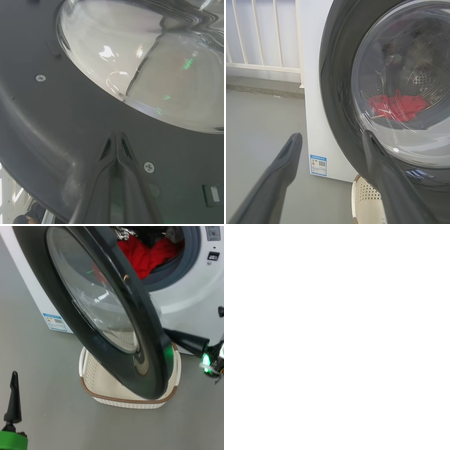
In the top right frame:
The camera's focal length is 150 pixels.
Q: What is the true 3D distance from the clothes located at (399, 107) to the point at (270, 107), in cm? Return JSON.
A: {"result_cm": 86.8}
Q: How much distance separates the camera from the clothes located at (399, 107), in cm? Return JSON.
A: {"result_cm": 44.9}
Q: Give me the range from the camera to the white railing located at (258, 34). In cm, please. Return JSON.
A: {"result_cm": 99.5}
